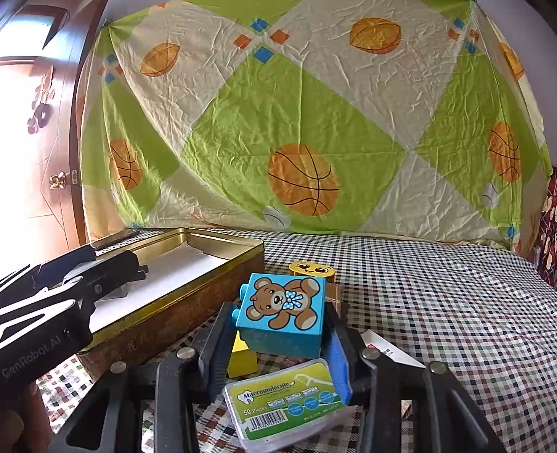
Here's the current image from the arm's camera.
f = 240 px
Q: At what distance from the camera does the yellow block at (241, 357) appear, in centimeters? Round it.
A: Roughly 16 centimeters.
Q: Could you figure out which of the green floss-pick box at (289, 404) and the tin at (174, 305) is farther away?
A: The tin.
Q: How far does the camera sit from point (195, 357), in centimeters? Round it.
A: Roughly 7 centimeters.
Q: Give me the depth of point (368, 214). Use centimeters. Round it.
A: Roughly 49 centimeters.
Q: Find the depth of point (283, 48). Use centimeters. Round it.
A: Roughly 43 centimeters.
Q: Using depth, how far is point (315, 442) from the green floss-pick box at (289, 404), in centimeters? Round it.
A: Roughly 4 centimeters.
